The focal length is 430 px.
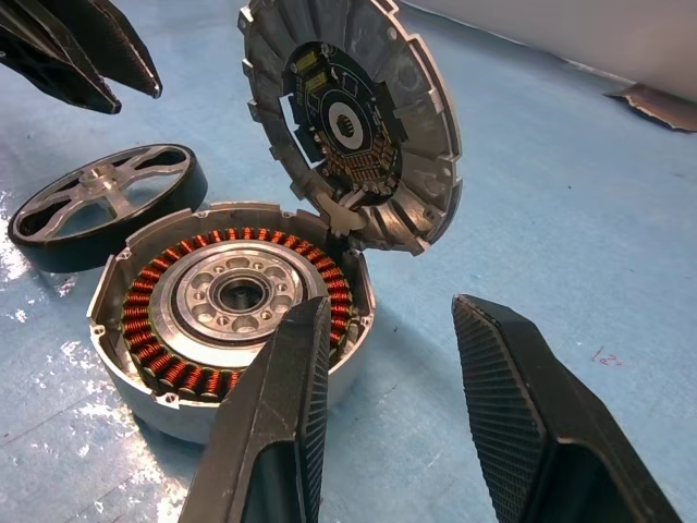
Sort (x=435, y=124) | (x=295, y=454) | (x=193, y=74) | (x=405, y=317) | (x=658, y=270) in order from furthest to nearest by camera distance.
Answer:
(x=193, y=74)
(x=658, y=270)
(x=405, y=317)
(x=435, y=124)
(x=295, y=454)

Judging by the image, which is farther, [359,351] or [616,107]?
[616,107]

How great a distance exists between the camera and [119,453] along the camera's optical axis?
5.36 inches

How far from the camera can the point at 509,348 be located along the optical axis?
2.90 inches

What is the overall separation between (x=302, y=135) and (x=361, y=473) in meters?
0.120

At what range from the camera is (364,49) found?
0.108m

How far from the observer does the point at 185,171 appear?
201 mm

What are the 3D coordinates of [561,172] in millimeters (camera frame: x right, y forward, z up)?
(153, 300, 63)

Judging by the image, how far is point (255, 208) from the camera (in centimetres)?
18.2

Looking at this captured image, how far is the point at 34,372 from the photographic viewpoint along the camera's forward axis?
15.2 centimetres

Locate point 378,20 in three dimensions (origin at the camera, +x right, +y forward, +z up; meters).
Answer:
(0.008, 0.099, 0.056)

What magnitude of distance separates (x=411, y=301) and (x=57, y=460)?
5.68 inches

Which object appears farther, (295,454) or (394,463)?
(394,463)

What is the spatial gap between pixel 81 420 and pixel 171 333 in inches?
1.75

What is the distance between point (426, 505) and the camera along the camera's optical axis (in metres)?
0.137

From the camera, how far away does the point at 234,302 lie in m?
0.155

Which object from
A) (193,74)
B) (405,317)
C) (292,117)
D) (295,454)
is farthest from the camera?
(193,74)

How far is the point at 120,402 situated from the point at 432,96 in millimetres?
141

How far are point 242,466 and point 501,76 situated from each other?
46.6 centimetres

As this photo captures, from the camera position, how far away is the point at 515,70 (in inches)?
17.64

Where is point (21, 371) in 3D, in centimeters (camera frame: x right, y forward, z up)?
(-11.5, 15.2, -3.9)

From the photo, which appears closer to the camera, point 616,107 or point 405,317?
point 405,317

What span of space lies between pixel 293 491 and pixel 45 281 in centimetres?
17.3
